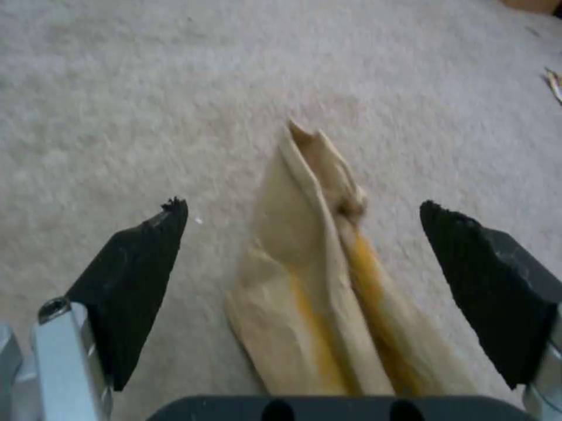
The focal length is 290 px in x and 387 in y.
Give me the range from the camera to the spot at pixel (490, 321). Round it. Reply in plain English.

The z-distance from the camera to the spot at pixel (490, 321) is 9 centimetres.

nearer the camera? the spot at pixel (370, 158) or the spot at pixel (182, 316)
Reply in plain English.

Between the spot at pixel (370, 158) and the spot at pixel (182, 316), the one that comes first in depth is the spot at pixel (182, 316).

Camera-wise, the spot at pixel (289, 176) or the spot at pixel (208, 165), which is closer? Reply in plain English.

In this photo, of the spot at pixel (289, 176) and the spot at pixel (208, 165), the one closer to the camera is the spot at pixel (289, 176).

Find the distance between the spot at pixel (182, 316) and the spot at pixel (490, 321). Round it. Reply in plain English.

The real-world distance between the spot at pixel (182, 316) and the spot at pixel (490, 321) is approximately 12 centimetres.

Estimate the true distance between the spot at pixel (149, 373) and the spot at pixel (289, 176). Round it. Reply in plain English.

The straight-line distance between the spot at pixel (149, 373) and the spot at pixel (289, 176) is 9 centimetres.

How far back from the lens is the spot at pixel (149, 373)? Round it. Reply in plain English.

From the lens, the spot at pixel (149, 373) is about 12 centimetres away.

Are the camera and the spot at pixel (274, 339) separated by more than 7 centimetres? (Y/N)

Y

